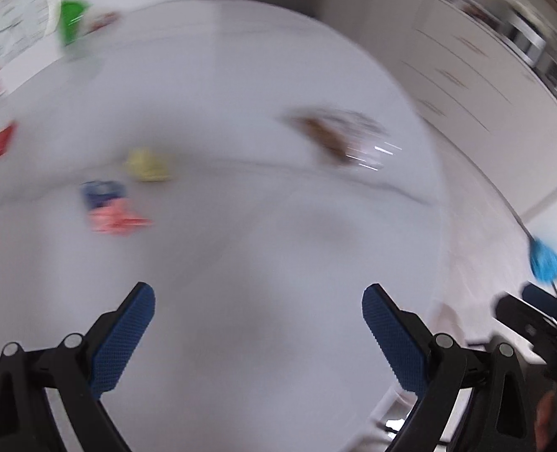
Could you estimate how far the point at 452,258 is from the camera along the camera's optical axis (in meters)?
1.186

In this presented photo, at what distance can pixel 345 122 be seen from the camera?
304 mm

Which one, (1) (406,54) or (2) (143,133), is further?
(1) (406,54)

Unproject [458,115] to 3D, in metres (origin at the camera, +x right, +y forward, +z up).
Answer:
(1.327, 1.400, 0.773)

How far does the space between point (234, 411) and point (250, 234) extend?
0.579ft

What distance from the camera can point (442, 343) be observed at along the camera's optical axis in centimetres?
6.6

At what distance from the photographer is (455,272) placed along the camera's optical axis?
1152 millimetres

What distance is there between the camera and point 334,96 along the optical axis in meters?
0.385

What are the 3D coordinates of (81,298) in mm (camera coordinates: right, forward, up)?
(-198, 199, -76)

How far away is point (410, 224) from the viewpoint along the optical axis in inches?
11.73

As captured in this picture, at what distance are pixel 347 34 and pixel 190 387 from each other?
218.4 cm

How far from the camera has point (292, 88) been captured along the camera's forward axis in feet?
1.234

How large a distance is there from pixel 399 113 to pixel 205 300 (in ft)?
1.424

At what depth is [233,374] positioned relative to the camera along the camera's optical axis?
200 mm

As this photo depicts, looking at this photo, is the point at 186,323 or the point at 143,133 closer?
the point at 186,323

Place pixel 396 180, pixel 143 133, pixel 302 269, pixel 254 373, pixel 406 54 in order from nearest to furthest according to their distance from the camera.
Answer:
1. pixel 254 373
2. pixel 302 269
3. pixel 143 133
4. pixel 396 180
5. pixel 406 54

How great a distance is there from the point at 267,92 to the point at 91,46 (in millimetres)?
516

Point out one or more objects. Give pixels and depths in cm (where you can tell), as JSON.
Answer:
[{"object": "blue duster", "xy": [545, 260]}, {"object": "white clock", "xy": [14, 21]}, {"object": "round white table", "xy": [263, 247], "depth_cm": 25.6}]
